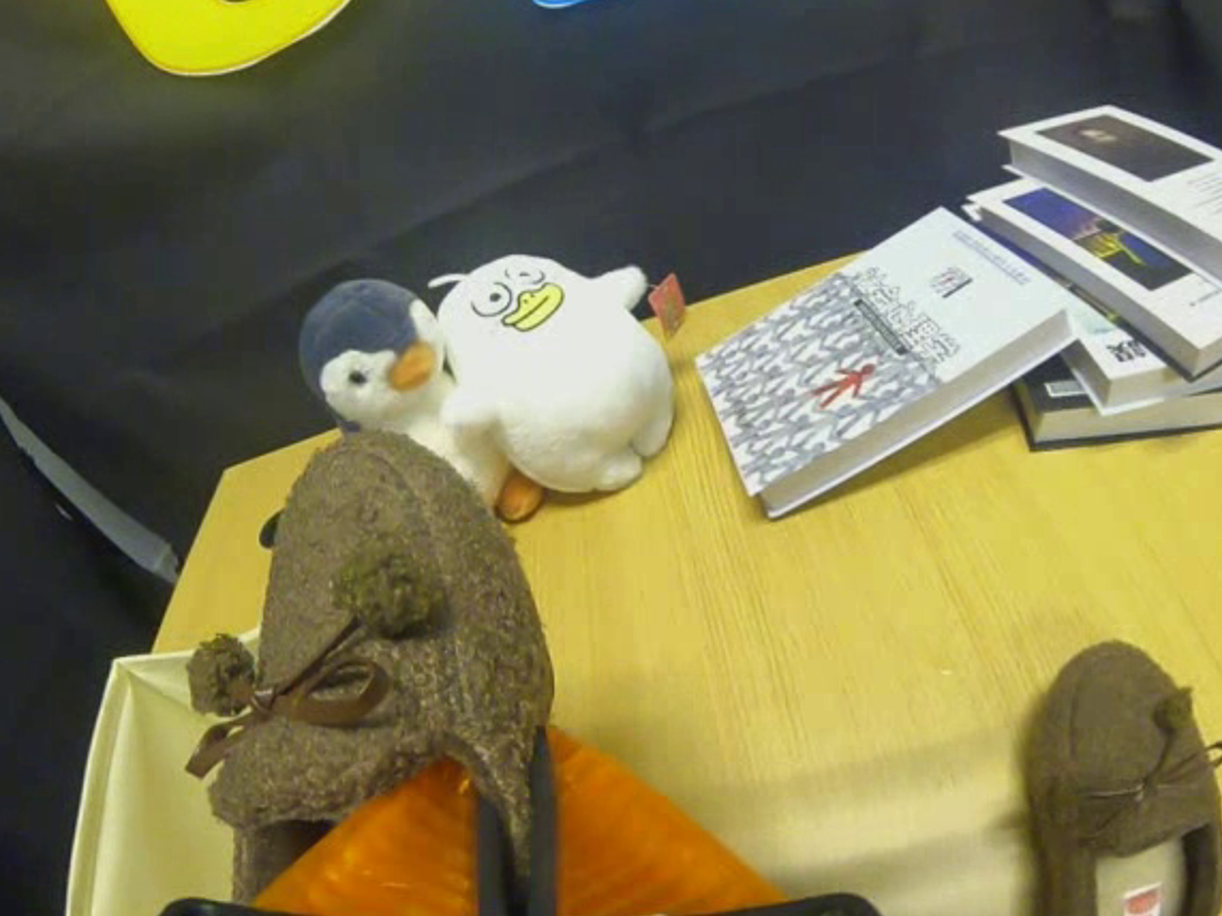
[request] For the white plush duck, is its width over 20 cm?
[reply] no
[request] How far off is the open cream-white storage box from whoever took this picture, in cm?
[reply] 25.4 cm
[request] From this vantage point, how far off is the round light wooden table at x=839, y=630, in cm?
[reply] 35.9 cm
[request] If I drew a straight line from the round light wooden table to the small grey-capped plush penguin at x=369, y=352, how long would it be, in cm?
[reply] 34.6 cm
